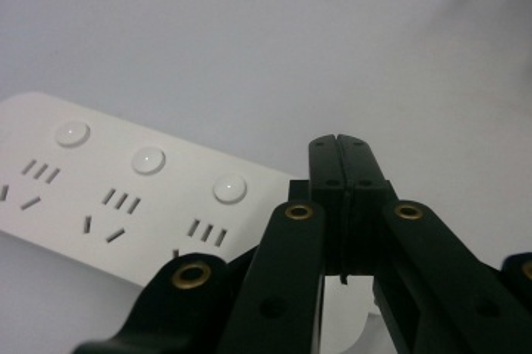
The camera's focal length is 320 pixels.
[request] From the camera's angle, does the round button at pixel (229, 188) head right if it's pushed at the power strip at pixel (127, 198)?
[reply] no
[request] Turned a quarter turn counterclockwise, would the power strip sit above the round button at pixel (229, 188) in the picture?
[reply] no
